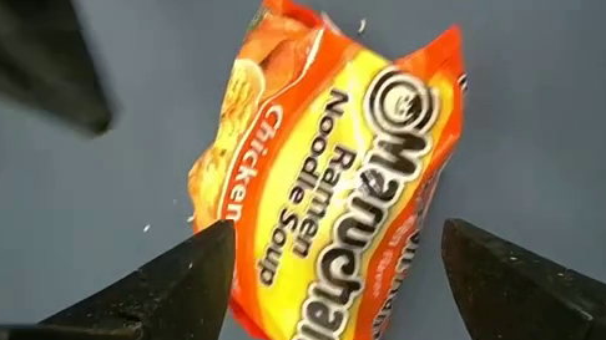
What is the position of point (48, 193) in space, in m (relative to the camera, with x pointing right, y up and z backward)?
(-0.211, -0.020, -0.340)

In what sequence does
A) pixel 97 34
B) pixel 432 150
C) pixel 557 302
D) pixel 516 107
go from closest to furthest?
1. pixel 557 302
2. pixel 432 150
3. pixel 516 107
4. pixel 97 34

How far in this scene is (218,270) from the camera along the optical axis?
0.090m

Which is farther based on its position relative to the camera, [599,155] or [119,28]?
[119,28]

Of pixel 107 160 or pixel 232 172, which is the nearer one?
pixel 232 172

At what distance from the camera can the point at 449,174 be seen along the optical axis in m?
0.150

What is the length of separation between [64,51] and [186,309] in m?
0.110

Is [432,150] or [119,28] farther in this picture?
[119,28]

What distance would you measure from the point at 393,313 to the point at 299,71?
9.5 cm

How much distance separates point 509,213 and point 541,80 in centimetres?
4.7

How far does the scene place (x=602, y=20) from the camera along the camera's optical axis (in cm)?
13.0

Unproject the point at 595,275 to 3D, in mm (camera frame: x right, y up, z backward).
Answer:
(88, -32, -119)

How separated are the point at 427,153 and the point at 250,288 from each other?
7.2 cm

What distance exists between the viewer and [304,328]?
0.129 meters

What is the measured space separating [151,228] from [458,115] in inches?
7.68

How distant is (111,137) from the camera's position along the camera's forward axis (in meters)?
0.295

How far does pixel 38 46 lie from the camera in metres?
0.133

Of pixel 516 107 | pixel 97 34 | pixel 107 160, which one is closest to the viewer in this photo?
pixel 516 107

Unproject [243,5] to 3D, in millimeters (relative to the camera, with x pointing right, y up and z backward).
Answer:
(-34, 94, -235)

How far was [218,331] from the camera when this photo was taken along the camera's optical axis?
9.2 centimetres

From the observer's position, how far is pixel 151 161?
26.1cm

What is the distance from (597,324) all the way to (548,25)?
11.7 centimetres

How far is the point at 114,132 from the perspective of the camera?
295 mm
